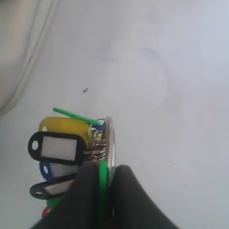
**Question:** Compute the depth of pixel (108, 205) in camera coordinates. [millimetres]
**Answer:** 100 millimeters

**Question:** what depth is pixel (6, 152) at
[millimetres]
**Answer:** 264 millimeters

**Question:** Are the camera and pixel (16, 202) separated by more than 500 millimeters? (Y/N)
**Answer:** N

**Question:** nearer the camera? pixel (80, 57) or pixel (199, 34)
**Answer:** pixel (80, 57)

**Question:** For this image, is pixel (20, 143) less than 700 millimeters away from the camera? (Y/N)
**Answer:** Y

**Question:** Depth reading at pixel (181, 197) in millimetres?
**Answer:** 360 millimeters

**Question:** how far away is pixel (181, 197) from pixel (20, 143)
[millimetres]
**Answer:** 211 millimeters

